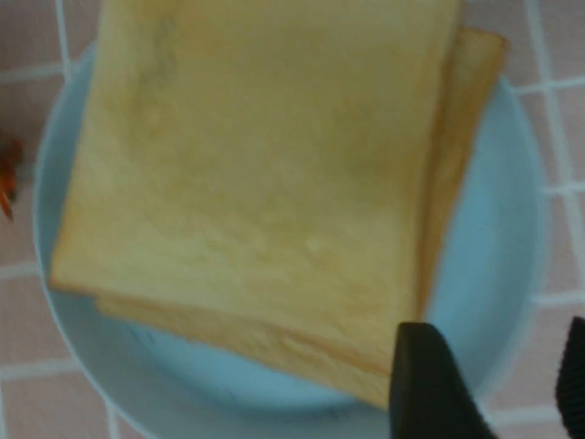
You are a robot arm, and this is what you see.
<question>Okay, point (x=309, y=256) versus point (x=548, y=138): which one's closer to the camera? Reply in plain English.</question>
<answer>Point (x=309, y=256) and point (x=548, y=138) differ in depth, and the closer of them is point (x=309, y=256).</answer>
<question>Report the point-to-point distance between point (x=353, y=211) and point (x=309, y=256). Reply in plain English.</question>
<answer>From point (x=353, y=211) to point (x=309, y=256) it is 2 cm.</answer>
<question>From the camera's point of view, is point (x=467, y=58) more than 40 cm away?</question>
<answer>No.</answer>
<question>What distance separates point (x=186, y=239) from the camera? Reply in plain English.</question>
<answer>The distance from the camera to point (x=186, y=239) is 18 cm.</answer>
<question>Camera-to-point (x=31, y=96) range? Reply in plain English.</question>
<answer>Point (x=31, y=96) is at a depth of 24 cm.</answer>
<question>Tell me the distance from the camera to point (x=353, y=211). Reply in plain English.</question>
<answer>From the look of it, point (x=353, y=211) is 17 cm from the camera.</answer>
